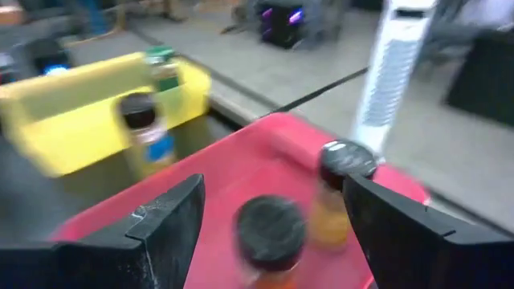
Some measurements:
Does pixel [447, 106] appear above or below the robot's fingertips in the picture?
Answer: above
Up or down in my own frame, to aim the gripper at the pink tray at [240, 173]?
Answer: down
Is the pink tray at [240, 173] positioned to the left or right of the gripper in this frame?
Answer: left
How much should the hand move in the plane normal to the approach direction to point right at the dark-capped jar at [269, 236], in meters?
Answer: left by 0.002 and down by 0.052
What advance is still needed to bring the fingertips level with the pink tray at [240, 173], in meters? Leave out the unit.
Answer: 0.191
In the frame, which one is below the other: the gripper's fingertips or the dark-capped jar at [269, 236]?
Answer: the dark-capped jar at [269, 236]
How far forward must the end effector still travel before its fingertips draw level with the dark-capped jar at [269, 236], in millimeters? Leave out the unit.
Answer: 30
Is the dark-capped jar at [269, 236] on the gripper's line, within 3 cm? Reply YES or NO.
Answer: NO
